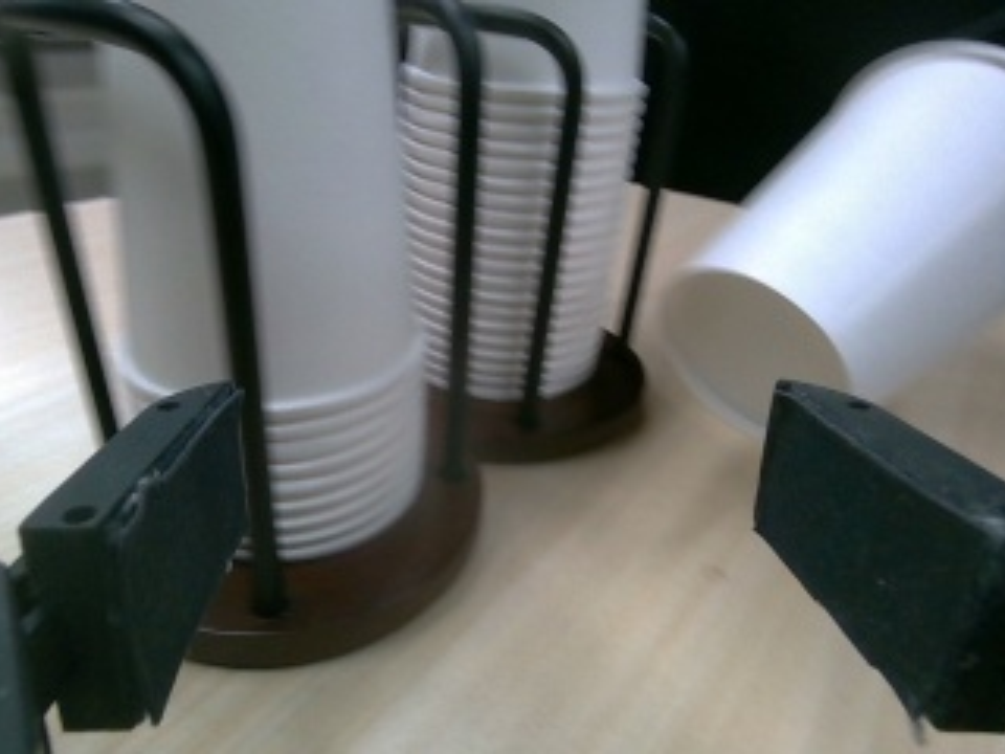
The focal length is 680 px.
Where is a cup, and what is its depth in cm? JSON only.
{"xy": [865, 265], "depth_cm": 14.9}
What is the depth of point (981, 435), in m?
0.252
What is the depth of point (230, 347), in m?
0.117
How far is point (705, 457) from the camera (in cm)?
23.1
